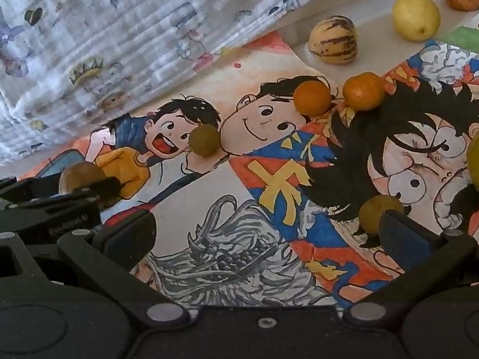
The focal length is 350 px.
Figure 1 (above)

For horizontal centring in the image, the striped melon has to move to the left.
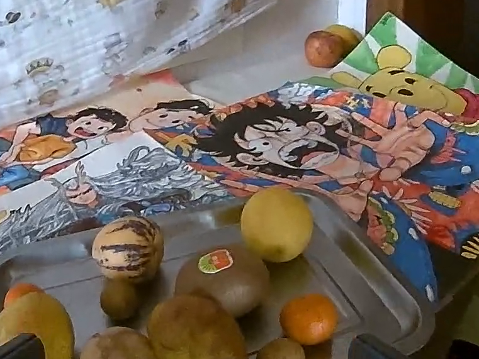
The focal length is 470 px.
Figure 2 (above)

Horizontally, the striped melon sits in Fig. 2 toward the left.
